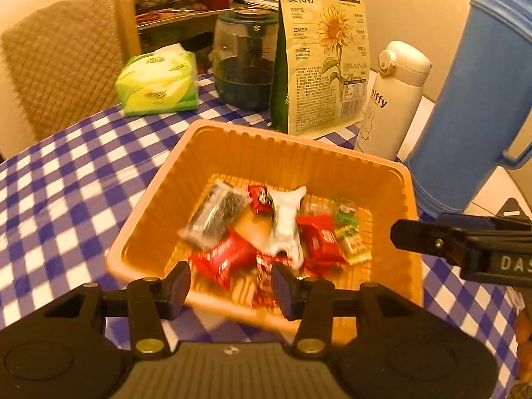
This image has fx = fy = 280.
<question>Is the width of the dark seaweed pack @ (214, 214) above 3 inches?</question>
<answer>no</answer>
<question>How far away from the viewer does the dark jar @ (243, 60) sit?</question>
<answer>37.6 centimetres</answer>
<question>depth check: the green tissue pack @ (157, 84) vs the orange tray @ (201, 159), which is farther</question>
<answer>the green tissue pack</answer>
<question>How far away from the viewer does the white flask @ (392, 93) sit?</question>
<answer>27.4 centimetres</answer>
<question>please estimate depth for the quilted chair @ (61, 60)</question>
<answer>72.7 centimetres</answer>
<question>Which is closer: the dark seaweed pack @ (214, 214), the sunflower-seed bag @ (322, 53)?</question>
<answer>the dark seaweed pack</answer>
